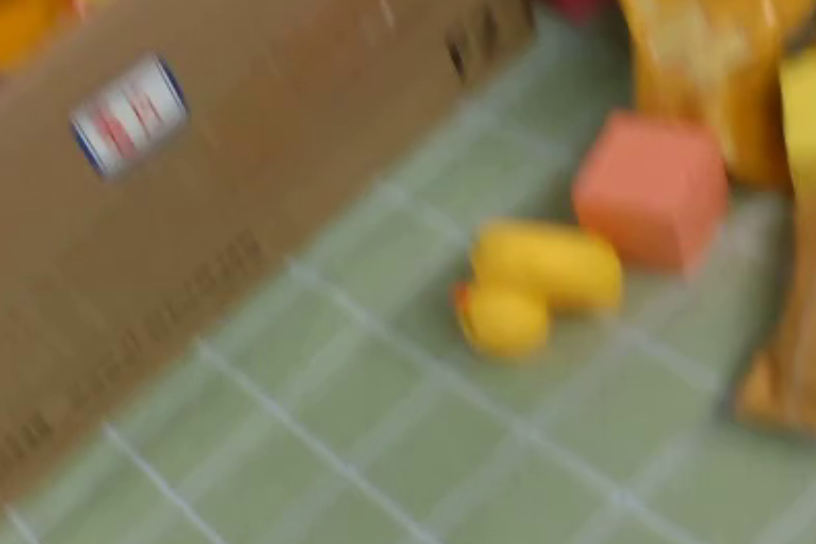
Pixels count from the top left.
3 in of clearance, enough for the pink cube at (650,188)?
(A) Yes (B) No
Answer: A
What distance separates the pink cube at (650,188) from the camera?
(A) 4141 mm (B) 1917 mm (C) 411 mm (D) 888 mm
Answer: C
